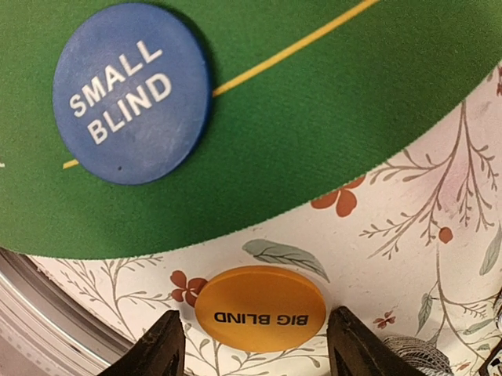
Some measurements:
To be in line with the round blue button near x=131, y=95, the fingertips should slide 31 millimetres to the left.
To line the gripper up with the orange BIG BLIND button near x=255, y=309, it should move 0 millimetres to the left and 10 millimetres up.
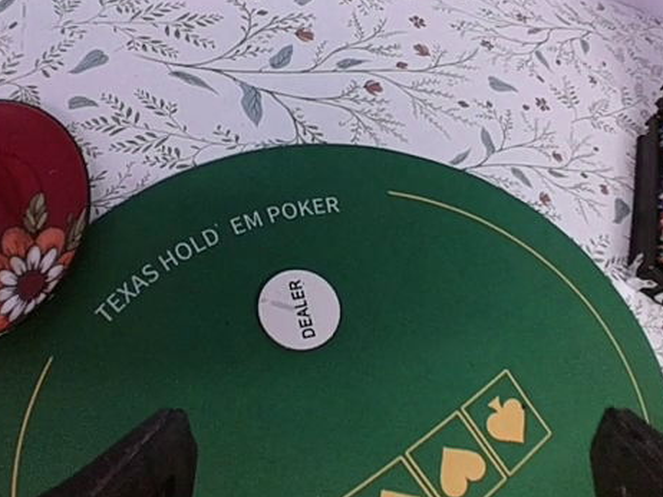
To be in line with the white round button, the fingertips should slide 53 millimetres to the left.
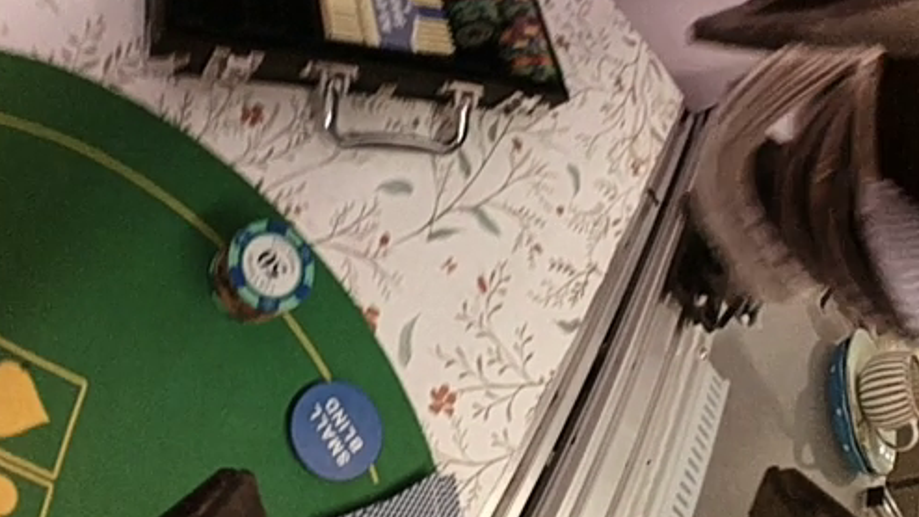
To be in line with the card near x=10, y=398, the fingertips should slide 194 millimetres to the left.
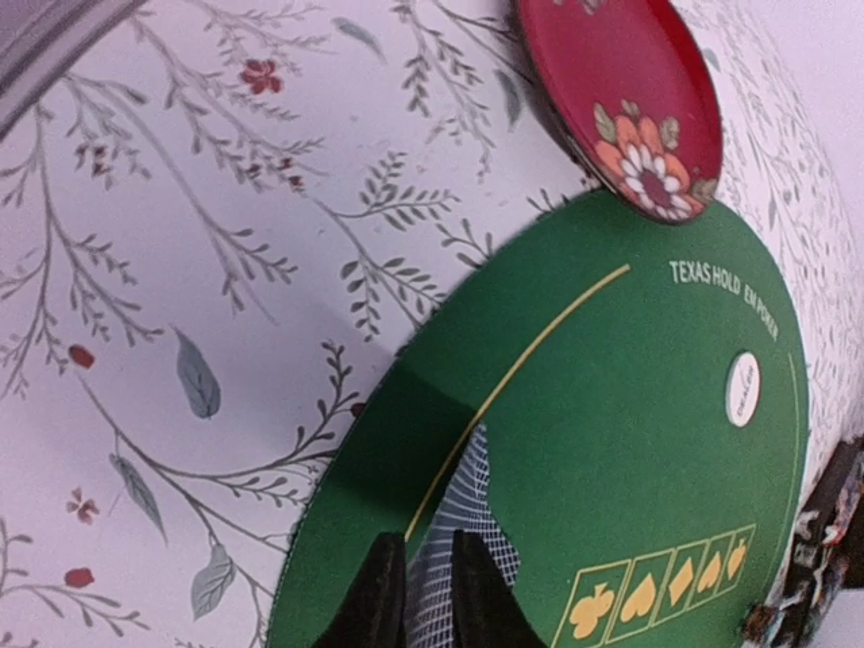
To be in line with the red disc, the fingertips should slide 96 millimetres to the right.
